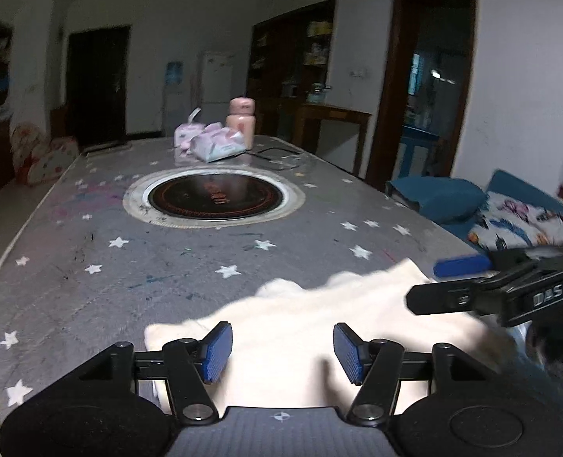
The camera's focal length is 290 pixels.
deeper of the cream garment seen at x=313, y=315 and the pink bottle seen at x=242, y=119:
the pink bottle
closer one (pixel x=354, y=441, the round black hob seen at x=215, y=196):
pixel x=354, y=441
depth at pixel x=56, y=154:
2.38 metres
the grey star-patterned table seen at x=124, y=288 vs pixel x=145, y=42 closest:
the grey star-patterned table seen at x=124, y=288
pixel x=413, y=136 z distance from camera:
2.89 metres
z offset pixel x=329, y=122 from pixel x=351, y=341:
2.83 metres
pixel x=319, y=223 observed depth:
0.41 metres
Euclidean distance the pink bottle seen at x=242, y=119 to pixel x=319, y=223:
0.48 metres
